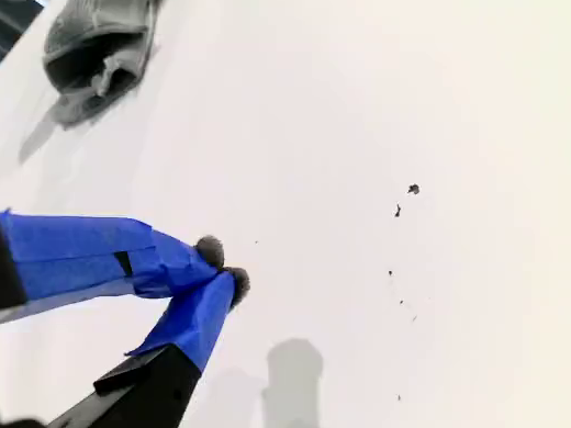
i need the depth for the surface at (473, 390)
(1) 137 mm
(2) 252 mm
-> 1
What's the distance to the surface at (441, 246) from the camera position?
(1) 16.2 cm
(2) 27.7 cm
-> 1
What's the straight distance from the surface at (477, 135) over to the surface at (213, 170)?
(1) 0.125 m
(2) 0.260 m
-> 1
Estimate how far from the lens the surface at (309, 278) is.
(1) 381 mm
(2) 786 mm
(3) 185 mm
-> 3
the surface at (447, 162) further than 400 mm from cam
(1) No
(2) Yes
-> 1
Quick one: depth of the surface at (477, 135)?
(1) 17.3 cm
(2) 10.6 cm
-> 1
